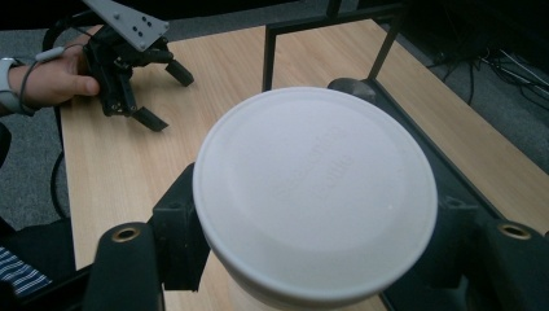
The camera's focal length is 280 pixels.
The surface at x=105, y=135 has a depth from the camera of 0.36 m.
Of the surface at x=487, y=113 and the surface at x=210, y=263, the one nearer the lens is the surface at x=210, y=263.
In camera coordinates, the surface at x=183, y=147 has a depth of 0.36 m.
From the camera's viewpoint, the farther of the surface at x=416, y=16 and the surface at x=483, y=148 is the surface at x=416, y=16.
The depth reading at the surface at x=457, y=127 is 0.44 m.
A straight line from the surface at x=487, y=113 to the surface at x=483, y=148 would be 1.31 m long.
